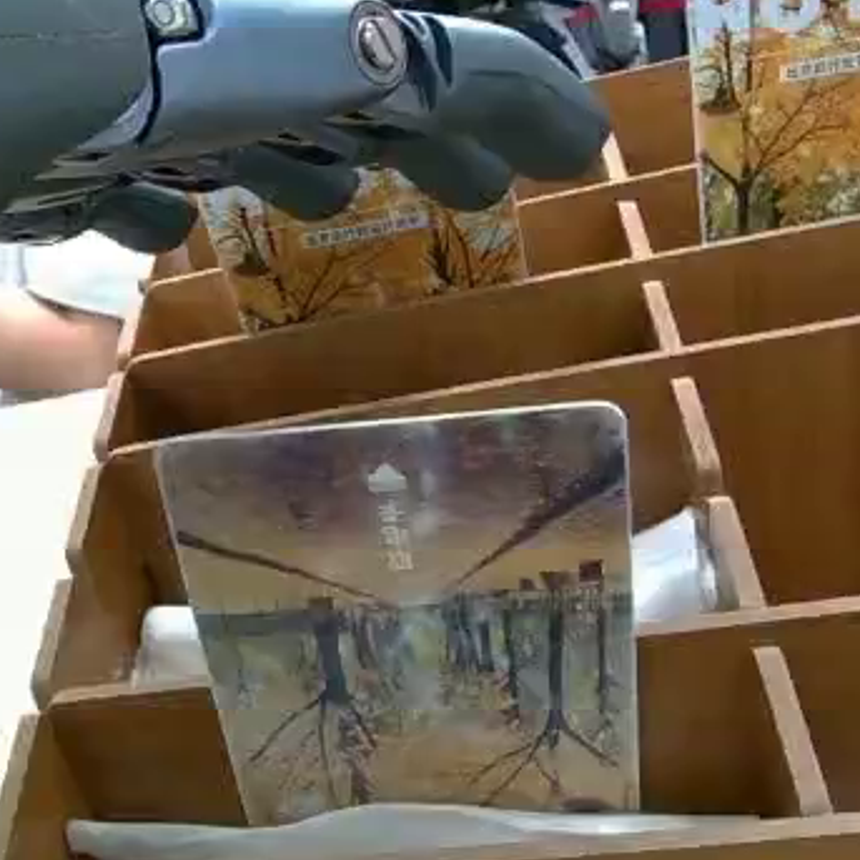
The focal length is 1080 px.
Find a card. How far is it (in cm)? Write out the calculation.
Position in the image: (399, 600)
Edges: (195, 622), (631, 604)
Apparent span = √((631 - 195)² + (622 - 604)²) = 436 px
Real span ≈ 5.0 cm
Depth = focal length × real span / apparent span = 1080 × 5.0 / 436 = 12.4 cm
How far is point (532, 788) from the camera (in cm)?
13.2
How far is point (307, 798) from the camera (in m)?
0.138
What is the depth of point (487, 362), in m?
0.184
